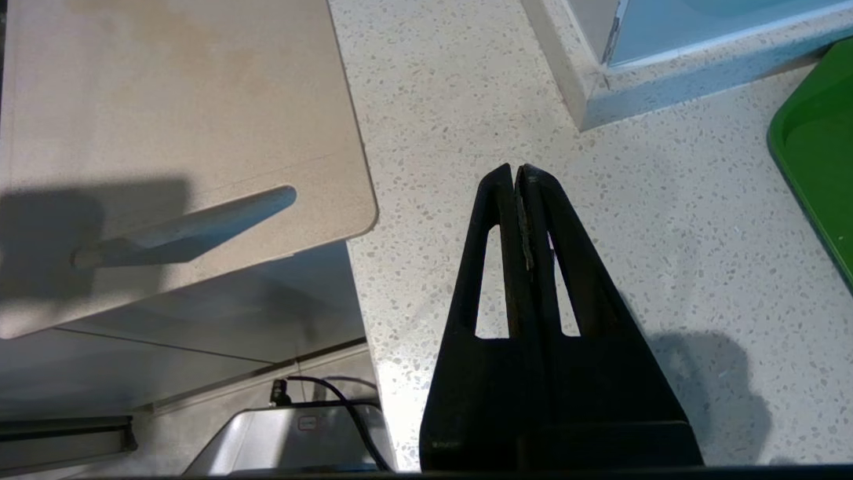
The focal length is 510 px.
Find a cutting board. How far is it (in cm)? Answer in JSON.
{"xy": [180, 95], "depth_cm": 36.2}
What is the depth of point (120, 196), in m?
0.342
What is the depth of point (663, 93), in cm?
31.7
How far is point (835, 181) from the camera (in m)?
0.310
